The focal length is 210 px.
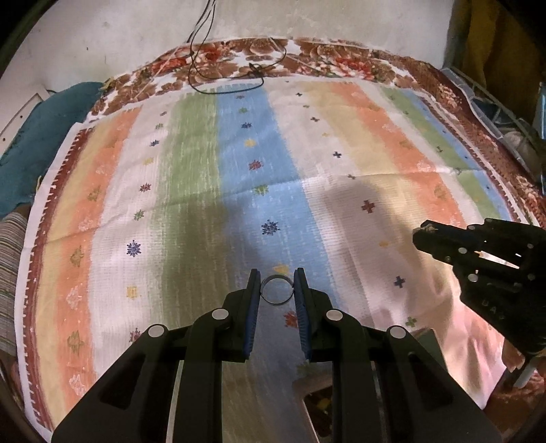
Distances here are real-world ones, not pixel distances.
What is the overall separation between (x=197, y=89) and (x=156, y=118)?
16.0 centimetres

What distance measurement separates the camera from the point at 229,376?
0.168 meters

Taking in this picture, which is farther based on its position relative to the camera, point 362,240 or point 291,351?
point 362,240

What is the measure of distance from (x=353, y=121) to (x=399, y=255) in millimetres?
309

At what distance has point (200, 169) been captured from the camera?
0.311 metres

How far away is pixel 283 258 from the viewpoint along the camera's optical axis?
24.4 cm

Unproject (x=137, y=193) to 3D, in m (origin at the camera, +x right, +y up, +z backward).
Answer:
(-0.225, 0.051, -0.283)

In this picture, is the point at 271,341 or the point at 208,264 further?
the point at 208,264

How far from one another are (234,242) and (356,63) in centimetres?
79.6

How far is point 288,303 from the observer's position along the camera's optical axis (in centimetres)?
21.7

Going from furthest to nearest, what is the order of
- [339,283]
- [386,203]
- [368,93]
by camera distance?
[368,93]
[386,203]
[339,283]

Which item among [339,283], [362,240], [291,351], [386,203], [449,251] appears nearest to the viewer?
[449,251]

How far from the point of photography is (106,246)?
0.231 m

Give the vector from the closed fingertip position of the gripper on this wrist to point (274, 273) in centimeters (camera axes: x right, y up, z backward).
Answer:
(-0.2, -2.1, -10.4)

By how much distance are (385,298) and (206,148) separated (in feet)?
1.173

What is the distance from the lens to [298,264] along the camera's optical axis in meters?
0.241

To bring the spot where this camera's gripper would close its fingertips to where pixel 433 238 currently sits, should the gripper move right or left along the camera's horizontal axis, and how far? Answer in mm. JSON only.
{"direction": "right", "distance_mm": 121}

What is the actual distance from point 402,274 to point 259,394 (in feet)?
0.730

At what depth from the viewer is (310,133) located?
36.5cm

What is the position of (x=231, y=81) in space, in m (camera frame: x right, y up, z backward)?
(-0.130, 0.414, -0.491)

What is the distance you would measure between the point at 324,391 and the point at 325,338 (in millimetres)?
151

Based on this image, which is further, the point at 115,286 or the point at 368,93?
the point at 368,93

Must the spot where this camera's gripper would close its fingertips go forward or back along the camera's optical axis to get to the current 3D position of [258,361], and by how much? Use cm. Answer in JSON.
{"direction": "forward", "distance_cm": 5.0}

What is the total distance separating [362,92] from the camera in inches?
19.56

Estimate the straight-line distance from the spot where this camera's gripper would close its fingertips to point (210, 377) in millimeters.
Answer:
86

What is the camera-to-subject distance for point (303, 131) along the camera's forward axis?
36.7cm

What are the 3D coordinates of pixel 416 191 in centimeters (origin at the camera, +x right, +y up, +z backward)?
(24.6, 5.9, -30.6)
